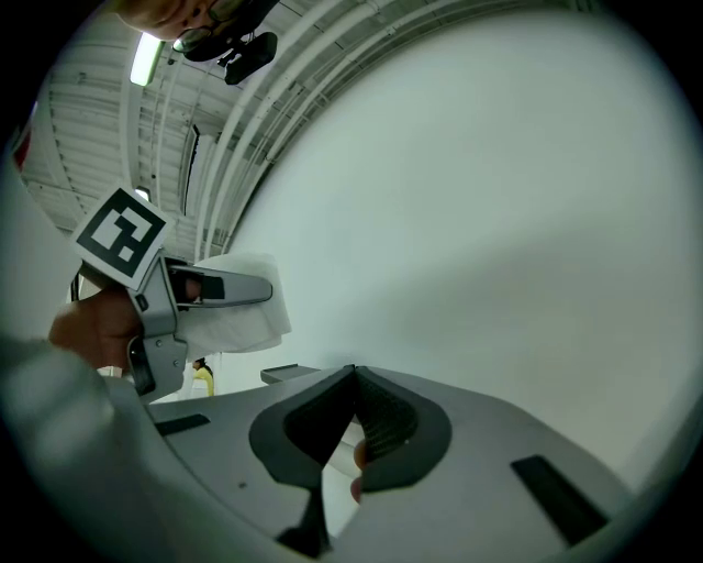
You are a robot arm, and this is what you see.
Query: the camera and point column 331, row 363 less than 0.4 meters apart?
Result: yes
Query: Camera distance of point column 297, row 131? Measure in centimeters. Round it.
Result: It's about 114 centimeters away.
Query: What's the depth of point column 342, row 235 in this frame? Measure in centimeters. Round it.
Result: I'd estimate 37 centimeters.
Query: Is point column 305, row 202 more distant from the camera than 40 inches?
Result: no
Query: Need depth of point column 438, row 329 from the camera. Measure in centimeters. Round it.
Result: It's about 20 centimeters away.
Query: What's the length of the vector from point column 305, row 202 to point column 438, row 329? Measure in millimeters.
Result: The distance is about 572 millimeters.
